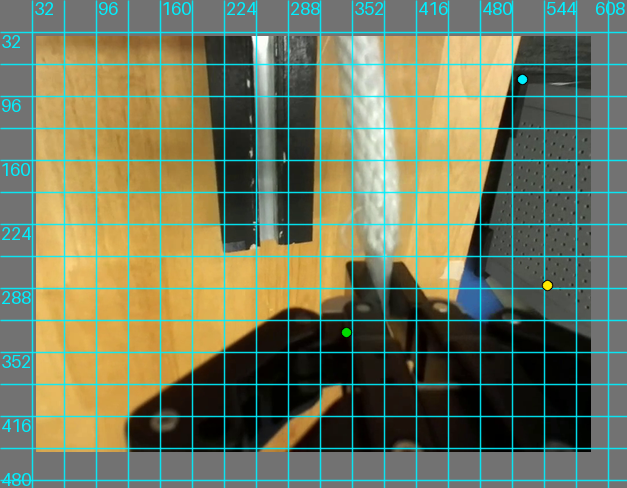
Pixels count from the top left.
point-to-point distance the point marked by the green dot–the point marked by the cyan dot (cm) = 115.7
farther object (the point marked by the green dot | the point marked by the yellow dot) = point marked by the yellow dot
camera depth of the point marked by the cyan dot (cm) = 106.2
